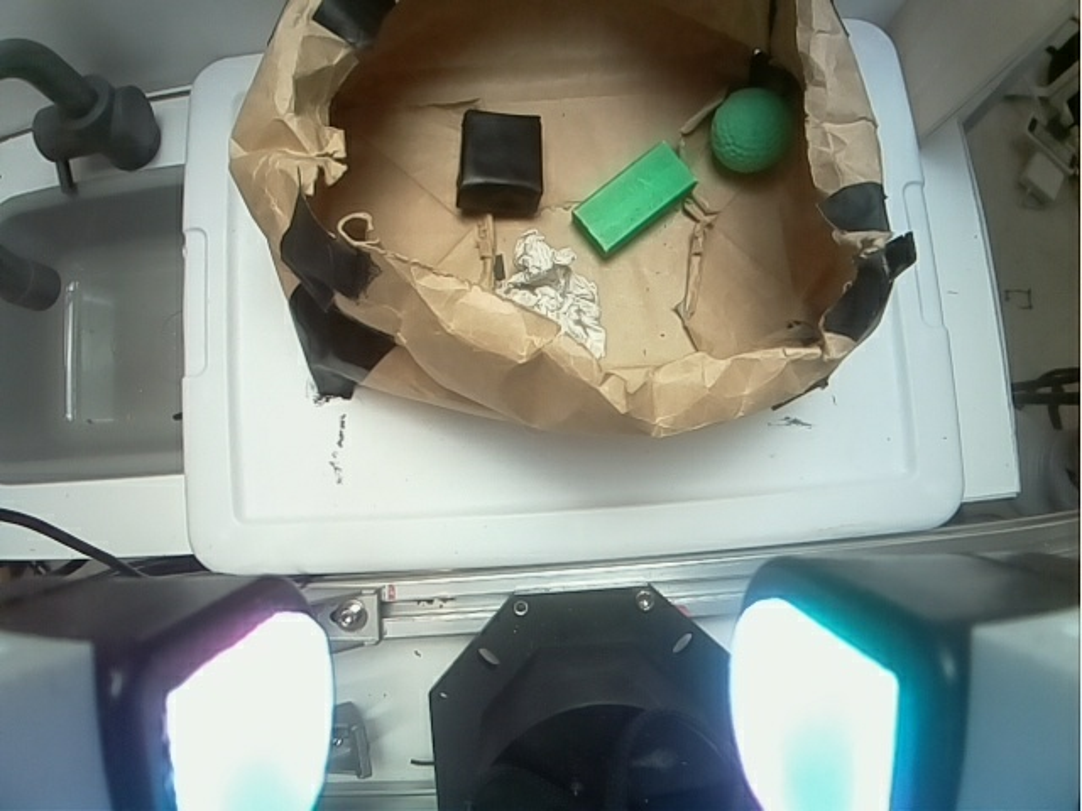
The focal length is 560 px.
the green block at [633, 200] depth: 29 centimetres
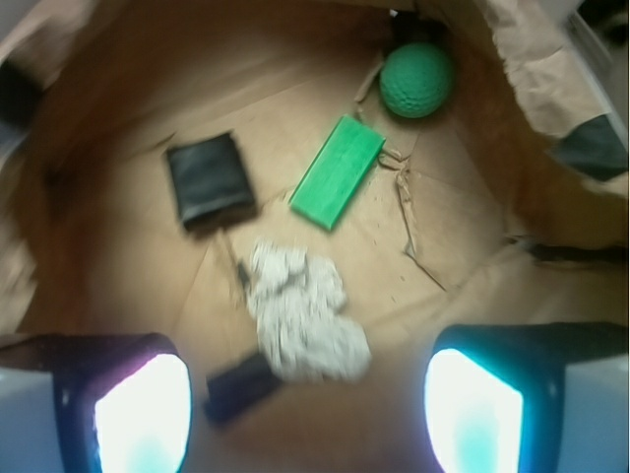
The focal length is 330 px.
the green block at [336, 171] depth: 19 centimetres
